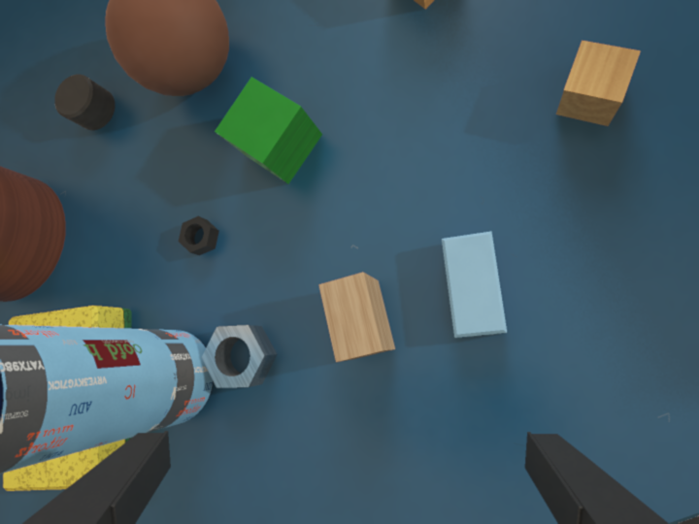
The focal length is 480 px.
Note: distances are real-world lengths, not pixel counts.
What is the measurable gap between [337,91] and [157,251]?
0.480 ft

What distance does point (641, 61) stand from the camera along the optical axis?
0.24m

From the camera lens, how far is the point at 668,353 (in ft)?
0.71

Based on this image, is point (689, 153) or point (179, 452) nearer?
point (689, 153)

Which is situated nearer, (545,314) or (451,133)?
(545,314)

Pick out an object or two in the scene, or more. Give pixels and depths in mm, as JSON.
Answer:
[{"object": "can", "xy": [92, 387], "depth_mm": 186}, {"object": "ball", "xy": [168, 43], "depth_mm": 251}, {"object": "nut", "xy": [222, 359], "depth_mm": 265}, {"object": "block", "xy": [356, 317], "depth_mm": 223}]

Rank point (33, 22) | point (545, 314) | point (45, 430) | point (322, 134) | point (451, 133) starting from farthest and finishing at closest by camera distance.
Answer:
point (33, 22) → point (322, 134) → point (451, 133) → point (545, 314) → point (45, 430)

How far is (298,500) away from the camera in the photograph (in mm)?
251

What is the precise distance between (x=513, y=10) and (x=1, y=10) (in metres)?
0.38

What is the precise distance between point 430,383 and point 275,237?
0.12 metres

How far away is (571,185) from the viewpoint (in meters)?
0.24

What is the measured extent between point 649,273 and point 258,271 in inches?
7.87

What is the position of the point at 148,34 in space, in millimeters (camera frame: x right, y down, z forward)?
(-104, -118, 248)

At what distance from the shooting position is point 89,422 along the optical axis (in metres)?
0.19

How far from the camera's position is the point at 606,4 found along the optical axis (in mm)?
249

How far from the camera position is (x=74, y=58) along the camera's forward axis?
1.117ft

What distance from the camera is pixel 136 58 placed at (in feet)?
0.84

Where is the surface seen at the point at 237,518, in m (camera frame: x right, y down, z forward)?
(-0.060, 0.138, 0.258)
